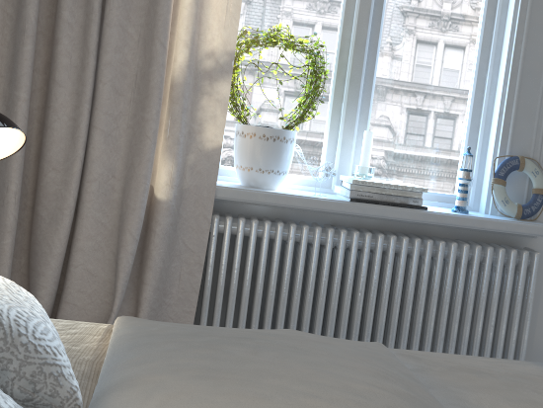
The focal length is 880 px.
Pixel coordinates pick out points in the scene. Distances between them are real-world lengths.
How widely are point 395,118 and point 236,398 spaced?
2231 millimetres

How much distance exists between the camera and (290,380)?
1.21 meters

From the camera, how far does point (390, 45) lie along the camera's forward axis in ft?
10.4

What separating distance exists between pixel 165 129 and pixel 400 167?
3.06ft

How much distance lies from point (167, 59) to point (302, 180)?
686mm

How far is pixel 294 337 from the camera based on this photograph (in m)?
1.60

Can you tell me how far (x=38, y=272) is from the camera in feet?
8.97

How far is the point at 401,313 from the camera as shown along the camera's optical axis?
307 centimetres

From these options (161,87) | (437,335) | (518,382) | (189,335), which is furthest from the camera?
(437,335)

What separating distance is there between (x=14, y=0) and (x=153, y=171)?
667 millimetres

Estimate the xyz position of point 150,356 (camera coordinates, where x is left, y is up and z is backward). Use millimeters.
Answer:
(182, -230, -1336)

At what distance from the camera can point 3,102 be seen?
2.72 m

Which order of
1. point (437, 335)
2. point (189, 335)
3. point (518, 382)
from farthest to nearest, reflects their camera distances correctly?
point (437, 335) → point (518, 382) → point (189, 335)

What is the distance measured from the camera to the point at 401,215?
9.59 feet

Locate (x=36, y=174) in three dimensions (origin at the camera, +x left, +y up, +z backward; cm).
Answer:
(74, 9, -281)

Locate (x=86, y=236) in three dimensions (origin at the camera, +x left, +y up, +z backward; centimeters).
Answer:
(57, -10, -275)

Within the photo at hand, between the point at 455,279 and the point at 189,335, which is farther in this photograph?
the point at 455,279

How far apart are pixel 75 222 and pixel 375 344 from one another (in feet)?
4.32

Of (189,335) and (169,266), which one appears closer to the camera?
(189,335)

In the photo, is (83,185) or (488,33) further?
(488,33)

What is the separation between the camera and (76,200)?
9.01 ft

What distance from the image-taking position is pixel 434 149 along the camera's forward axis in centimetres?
323

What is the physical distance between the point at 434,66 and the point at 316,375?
2156 millimetres
